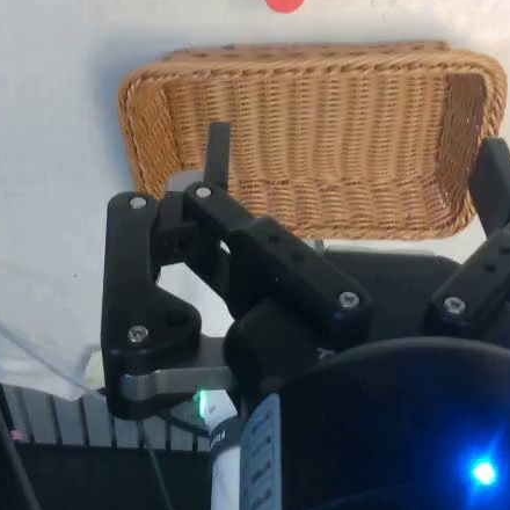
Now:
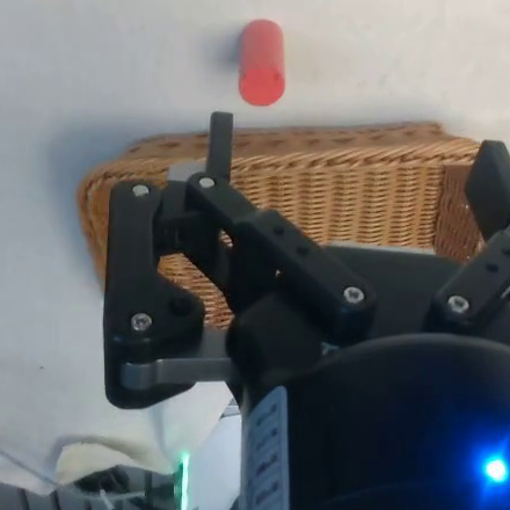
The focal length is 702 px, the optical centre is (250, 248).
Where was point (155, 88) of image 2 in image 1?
[188, 2]
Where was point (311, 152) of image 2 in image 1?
[327, 59]
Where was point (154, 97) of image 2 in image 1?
[187, 11]
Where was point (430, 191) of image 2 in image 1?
[436, 108]
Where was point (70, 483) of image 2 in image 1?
[96, 390]
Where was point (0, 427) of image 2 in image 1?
[35, 333]
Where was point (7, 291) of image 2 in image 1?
[47, 198]
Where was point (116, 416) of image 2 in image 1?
hidden
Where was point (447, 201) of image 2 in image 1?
[451, 116]
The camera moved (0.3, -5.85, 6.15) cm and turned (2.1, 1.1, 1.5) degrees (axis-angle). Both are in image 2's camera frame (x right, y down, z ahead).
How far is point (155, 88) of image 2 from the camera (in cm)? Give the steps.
In image 1: (188, 2)
Lens distortion: small
With the camera's turn undone = (188, 2) rotated by (-2.1, -1.1, -1.5) degrees = (169, 32)
Shift in y = 32 − 88 = -56 px
Pixels from centre = 32 − 248 = -216 px
Depth = (focal length × move down − pixels from centre × move ahead) ÷ shift = (702 × (-5.85) − (-216) × 6.15) ÷ (-56) = (-4106.7 − (-1328.4)) ÷ (-56) = -2778.3 ÷ (-56) = 49.6 cm
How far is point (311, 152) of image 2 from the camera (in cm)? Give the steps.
In image 1: (327, 59)
Lens distortion: small
With the camera's turn undone = (327, 59) rotated by (-2.1, -1.1, -1.5) degrees = (308, 85)
Shift in y = 85 − 152 = -67 px
Pixels from centre = 85 − 248 = -163 px
Depth = (focal length × move down − pixels from centre × move ahead) ÷ shift = (702 × (-5.85) − (-163) × 6.15) ÷ (-67) = (-4106.7 − (-1002.45)) ÷ (-67) = -3104.25 ÷ (-67) = 46.3 cm
